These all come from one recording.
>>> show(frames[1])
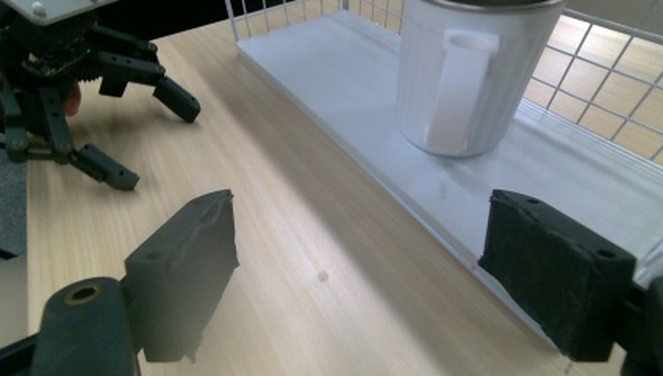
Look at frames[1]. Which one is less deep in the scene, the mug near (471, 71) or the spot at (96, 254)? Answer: mug near (471, 71)
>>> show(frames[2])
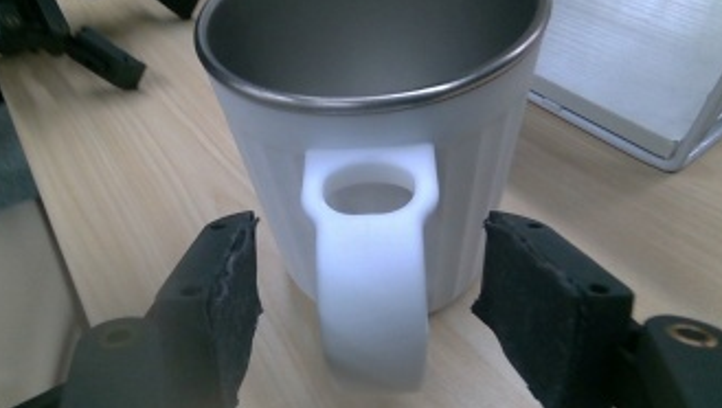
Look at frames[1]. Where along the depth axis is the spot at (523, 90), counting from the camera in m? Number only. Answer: 0.207
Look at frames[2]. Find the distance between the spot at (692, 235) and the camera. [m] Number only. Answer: 0.185
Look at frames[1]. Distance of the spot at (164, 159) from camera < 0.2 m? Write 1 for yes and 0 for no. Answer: 0
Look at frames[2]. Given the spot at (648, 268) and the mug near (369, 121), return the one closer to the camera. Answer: mug near (369, 121)
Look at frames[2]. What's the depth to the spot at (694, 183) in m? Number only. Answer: 0.201
